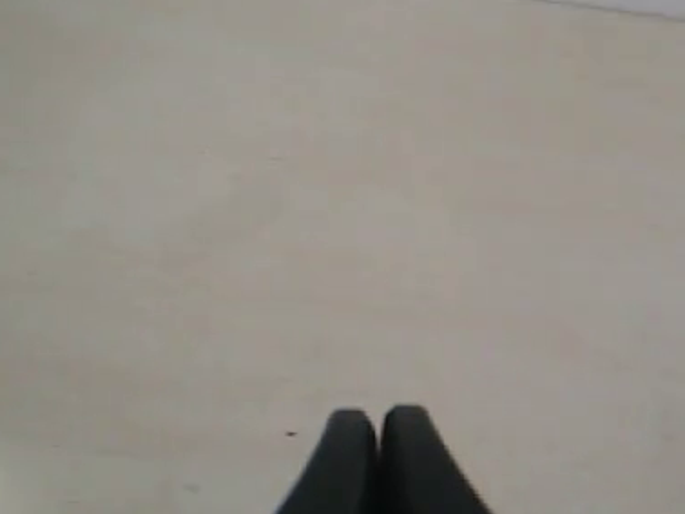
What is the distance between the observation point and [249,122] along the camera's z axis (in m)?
0.56

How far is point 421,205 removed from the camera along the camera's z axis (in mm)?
538

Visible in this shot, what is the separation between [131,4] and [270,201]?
0.570 ft

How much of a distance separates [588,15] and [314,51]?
0.18 meters

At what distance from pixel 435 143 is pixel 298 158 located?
86 mm

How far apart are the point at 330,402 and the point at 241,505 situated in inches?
2.78

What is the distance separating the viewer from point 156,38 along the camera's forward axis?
1.921ft

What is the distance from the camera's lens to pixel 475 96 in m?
0.57

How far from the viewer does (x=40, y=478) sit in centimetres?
48.7

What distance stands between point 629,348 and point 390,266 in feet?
0.47

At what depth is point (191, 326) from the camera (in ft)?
1.69

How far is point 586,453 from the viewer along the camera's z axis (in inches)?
18.86

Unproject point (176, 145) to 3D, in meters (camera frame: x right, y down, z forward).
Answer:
(-0.102, -0.069, 0.557)

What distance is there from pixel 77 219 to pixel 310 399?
17.8cm

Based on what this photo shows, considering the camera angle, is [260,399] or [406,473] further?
[260,399]

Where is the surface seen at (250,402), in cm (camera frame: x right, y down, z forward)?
(-5.0, 8.0, 49.6)

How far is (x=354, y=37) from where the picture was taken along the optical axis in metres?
0.58

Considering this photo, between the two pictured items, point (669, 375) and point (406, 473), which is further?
point (669, 375)

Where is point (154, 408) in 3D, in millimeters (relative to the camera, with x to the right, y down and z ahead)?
(-102, 83, 498)

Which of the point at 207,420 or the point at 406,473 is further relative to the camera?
the point at 207,420

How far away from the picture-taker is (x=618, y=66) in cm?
57.2
